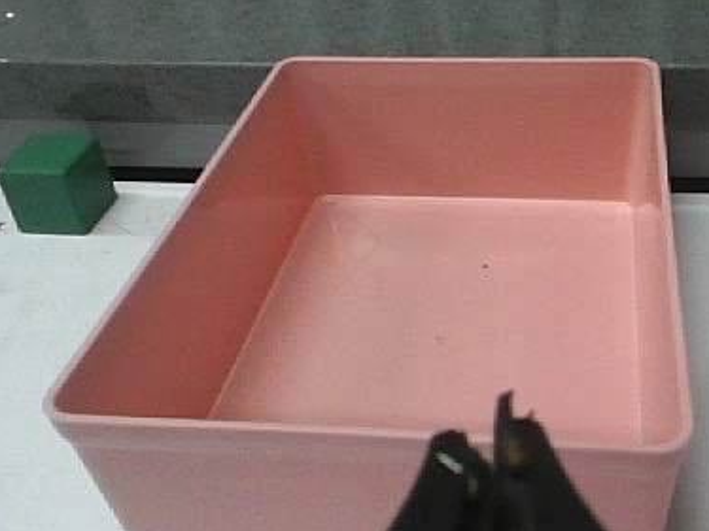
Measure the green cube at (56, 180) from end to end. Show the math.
True size ≈ 6.7 cm
Edges: (56, 135), (56, 233)
Size in pixels = 233 - 135 = 98 px
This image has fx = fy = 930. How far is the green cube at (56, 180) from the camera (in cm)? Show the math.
Distance = focal length * true size / size in pixels = 930 * 6.7 / 98 = 63.6 cm
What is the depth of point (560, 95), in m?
0.59
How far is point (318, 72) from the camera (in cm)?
59.9
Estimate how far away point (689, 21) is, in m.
0.65
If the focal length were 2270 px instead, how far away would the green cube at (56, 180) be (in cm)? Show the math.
Distance = focal length * true size / size in pixels = 2270 * 6.7 / 98 = 155.2 cm
